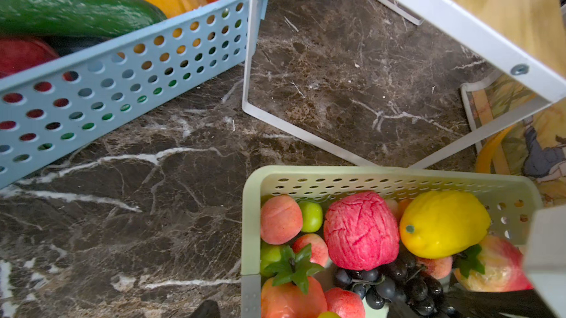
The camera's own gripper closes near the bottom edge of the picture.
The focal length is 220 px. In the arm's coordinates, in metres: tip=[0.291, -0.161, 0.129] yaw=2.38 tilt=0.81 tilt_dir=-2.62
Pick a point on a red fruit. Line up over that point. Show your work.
Red fruit: at (344, 302)
Spot straight below the gripper: (270, 293)
Offset right in the image ≈ 0.064 m
Offset up in the image ≈ -0.009 m
Image right, in the arm's axes = (cos(yaw), sin(yaw)) = (cos(2.38), sin(2.38)) = (-0.724, 0.690)
Image up, in the arm's axes = (-sin(yaw), cos(yaw)) = (-0.690, -0.724)
Move = offset right × image right + offset up × image up = 0.064 × (-0.724, 0.690) + (-0.009) × (-0.690, -0.724) = (-0.040, 0.051) m
Goal = tip + move = (0.291, -0.161) + (-0.040, 0.051) = (0.251, -0.110) m
Distance to move = √((-0.040)² + 0.051²) = 0.065 m
Lined up already (within 0.02 m)? 0.065 ≥ 0.02, so no
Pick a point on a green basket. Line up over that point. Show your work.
Green basket: at (508, 194)
Spot straight below the gripper: (270, 293)
Offset right in the image ≈ 0.255 m
Offset up in the image ≈ 0.085 m
Image right, in the arm's axes = (cos(yaw), sin(yaw)) = (cos(2.38), sin(2.38)) = (-0.724, 0.690)
Image up, in the arm's axes = (-sin(yaw), cos(yaw)) = (-0.690, -0.724)
Move = offset right × image right + offset up × image up = 0.255 × (-0.724, 0.690) + 0.085 × (-0.690, -0.724) = (-0.243, 0.114) m
Goal = tip + move = (0.291, -0.161) + (-0.243, 0.114) = (0.048, -0.047) m
Distance to move = √((-0.243)² + 0.114²) = 0.268 m
Lined up already (within 0.02 m)? 0.268 ≥ 0.02, so no
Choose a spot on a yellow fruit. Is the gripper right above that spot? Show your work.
Yellow fruit: at (446, 218)
Spot straight below the gripper: (270, 293)
Offset right in the image ≈ 0.125 m
Offset up in the image ≈ 0.050 m
Image right, in the arm's axes = (cos(yaw), sin(yaw)) = (cos(2.38), sin(2.38)) = (-0.724, 0.690)
Image up, in the arm's axes = (-sin(yaw), cos(yaw)) = (-0.690, -0.724)
Move = offset right × image right + offset up × image up = 0.125 × (-0.724, 0.690) + 0.050 × (-0.690, -0.724) = (-0.125, 0.050) m
Goal = tip + move = (0.291, -0.161) + (-0.125, 0.050) = (0.166, -0.111) m
Distance to move = √((-0.125)² + 0.050²) = 0.135 m
Lined up (within 0.02 m)? 0.135 ≥ 0.02, so no
